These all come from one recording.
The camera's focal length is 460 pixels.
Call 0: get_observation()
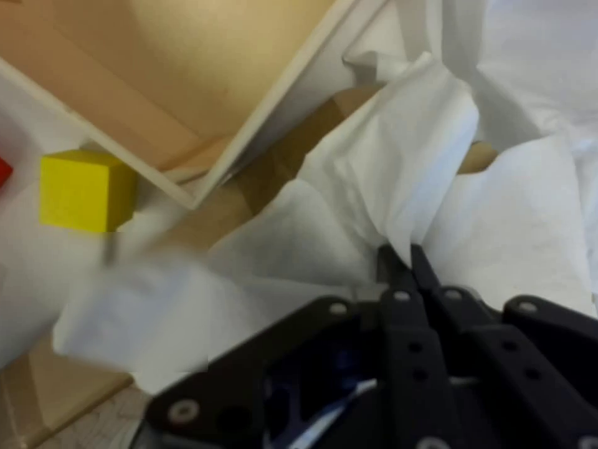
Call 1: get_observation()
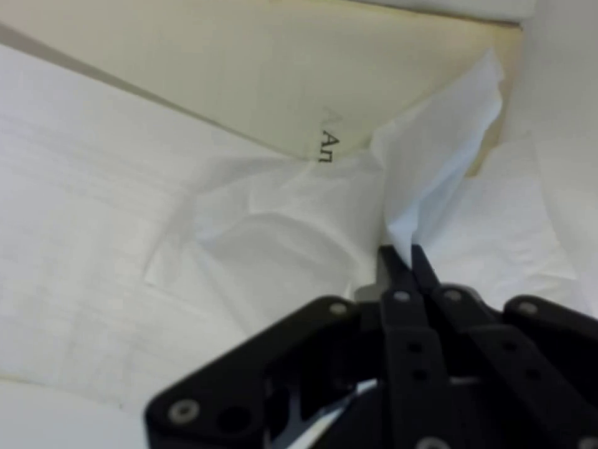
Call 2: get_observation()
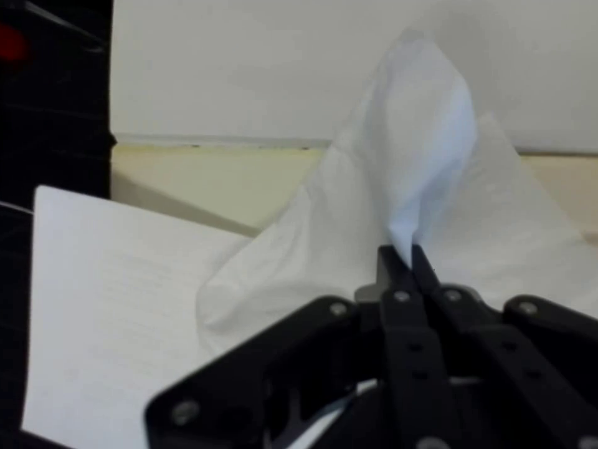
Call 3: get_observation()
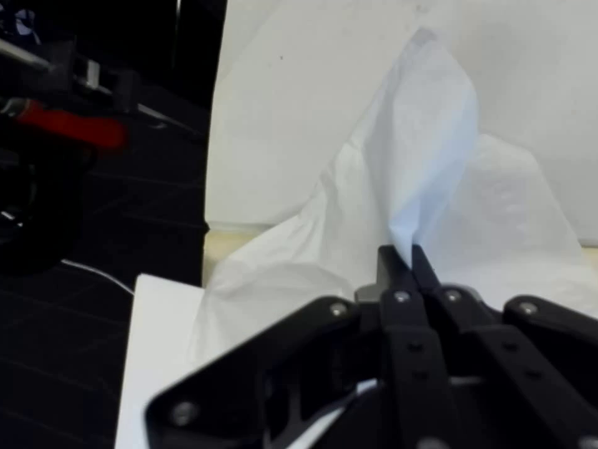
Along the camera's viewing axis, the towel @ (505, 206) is 18.7 cm out.
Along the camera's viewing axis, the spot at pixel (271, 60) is 23.7 cm out.
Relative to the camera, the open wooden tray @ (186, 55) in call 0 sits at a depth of 20.1 cm.
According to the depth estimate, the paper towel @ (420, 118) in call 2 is 15.8 cm from the camera.
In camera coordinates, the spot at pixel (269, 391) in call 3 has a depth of 9.5 cm.
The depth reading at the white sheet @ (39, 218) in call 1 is 20.1 cm.
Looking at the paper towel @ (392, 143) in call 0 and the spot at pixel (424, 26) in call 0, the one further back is the spot at pixel (424, 26) in call 0.
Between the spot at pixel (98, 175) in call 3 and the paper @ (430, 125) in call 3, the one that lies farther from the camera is the spot at pixel (98, 175) in call 3.
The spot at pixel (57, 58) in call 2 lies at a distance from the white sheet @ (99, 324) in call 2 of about 117.0 cm.
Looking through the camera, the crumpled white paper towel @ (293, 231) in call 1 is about 18.7 cm away.
